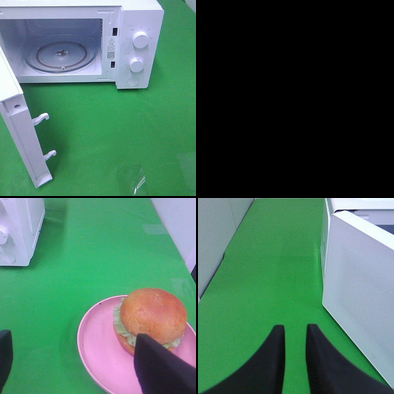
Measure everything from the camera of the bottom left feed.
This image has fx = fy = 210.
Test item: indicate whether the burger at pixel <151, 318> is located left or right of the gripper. Right, judging by the image.
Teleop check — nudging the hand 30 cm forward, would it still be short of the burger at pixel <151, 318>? No
